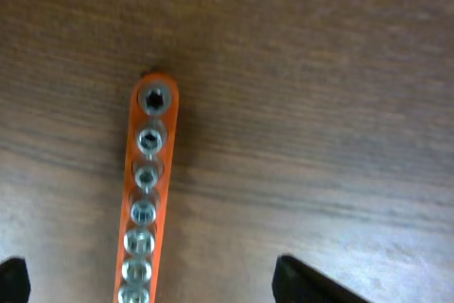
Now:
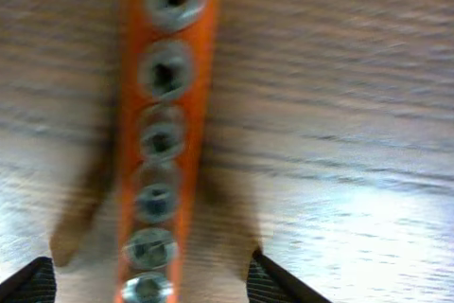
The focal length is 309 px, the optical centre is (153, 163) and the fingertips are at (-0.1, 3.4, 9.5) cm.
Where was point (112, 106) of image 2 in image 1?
[118, 153]
